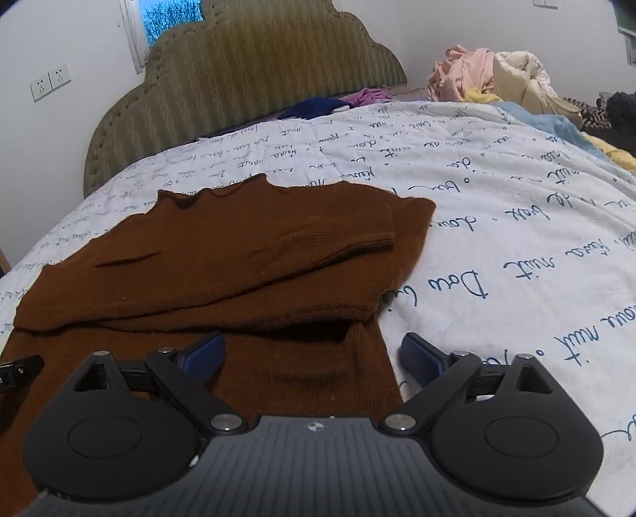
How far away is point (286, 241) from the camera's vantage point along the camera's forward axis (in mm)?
214

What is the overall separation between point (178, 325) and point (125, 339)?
0.05 metres

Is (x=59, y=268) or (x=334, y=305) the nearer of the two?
(x=334, y=305)

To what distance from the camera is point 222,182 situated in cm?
40.6

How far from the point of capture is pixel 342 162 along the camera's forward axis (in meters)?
0.37

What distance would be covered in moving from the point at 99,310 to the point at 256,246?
0.471 feet

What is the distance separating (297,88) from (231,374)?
4.911 ft

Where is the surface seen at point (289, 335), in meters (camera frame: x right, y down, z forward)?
(-0.013, 0.038, 0.156)

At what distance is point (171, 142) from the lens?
3.337 feet

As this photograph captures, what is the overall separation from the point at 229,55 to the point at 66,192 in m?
0.88

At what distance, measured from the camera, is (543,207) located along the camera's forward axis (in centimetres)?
19.6

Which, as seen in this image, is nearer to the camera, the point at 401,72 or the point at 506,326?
the point at 506,326

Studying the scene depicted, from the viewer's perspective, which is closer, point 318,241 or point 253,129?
point 318,241

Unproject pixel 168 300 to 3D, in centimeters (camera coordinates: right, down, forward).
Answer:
(-10.2, 2.4, 18.9)

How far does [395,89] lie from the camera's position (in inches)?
63.94

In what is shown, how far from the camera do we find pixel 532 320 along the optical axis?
0.13 m

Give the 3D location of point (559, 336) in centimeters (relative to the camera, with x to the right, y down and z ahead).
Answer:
(13.2, 3.8, 11.5)

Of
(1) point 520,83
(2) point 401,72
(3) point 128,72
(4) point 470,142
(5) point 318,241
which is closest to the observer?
(5) point 318,241

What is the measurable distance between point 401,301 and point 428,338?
1.21 inches

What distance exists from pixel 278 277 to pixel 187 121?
113.7 centimetres

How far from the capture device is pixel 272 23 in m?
1.05

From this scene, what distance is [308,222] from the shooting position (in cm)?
23.7

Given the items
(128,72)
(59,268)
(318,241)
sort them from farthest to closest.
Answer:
(128,72), (59,268), (318,241)
